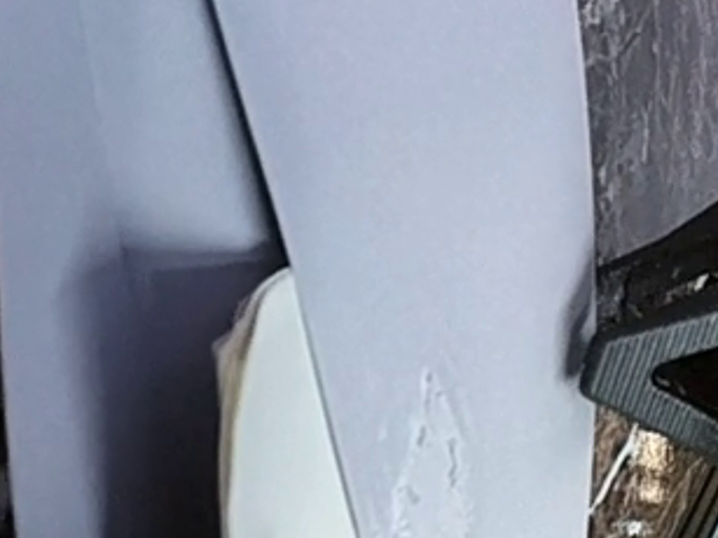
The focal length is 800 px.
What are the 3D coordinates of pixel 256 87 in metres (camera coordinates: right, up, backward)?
(-0.015, 0.027, -0.116)

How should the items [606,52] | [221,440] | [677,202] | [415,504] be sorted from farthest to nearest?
[677,202] → [606,52] → [415,504] → [221,440]

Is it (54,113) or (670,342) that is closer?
(54,113)

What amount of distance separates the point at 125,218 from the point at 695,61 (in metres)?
0.252

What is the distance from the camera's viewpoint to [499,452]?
0.189 meters

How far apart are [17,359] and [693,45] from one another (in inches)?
10.62

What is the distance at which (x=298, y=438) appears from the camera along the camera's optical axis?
0.125 m

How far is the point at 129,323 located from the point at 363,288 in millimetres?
53

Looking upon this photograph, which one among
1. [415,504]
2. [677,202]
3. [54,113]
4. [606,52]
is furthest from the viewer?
[677,202]

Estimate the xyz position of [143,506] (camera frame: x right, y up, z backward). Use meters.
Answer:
(-0.028, -0.032, -0.103)

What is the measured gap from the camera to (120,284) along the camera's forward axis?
94mm

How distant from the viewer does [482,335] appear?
0.177 meters

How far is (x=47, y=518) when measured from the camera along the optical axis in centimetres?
8.7

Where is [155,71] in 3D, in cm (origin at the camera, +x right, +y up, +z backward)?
(-2.6, 2.6, -9.9)

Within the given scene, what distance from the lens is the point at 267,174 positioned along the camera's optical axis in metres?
0.119

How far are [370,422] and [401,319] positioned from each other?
0.020m

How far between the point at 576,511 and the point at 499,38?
138 millimetres

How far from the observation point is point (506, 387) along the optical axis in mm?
188

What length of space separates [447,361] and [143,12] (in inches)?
3.86

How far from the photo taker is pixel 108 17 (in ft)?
0.299

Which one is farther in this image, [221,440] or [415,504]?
[415,504]

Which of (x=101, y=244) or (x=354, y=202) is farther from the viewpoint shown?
(x=354, y=202)

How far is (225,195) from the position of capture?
4.35 inches
